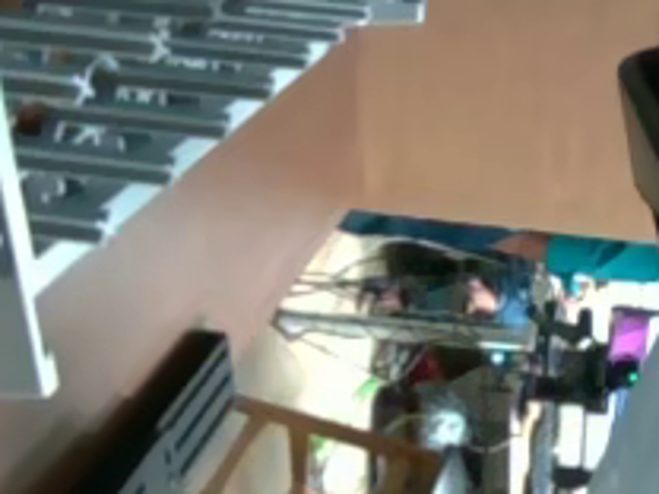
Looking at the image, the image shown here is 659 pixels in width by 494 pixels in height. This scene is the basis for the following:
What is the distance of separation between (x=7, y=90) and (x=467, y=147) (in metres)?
0.620

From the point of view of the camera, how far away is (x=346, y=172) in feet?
3.145

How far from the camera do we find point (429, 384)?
10.473ft

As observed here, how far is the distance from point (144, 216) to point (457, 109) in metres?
0.408

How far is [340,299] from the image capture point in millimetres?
3007

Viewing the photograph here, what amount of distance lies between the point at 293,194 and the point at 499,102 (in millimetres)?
222

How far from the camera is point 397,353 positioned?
10.703 ft

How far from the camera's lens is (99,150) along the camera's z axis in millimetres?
451

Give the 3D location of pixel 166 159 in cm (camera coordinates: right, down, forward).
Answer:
(-6.2, -3.5, 44.7)

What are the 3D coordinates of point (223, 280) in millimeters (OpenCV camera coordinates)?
(-67, 23, 730)

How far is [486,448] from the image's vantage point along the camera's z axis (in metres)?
2.649

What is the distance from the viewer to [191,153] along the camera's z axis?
474 mm

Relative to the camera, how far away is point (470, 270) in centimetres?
292.0

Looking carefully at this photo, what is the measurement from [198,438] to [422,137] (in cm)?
41.0

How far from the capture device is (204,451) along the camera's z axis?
2.235ft

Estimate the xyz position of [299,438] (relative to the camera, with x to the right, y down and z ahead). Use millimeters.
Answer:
(-61, 453, 2500)
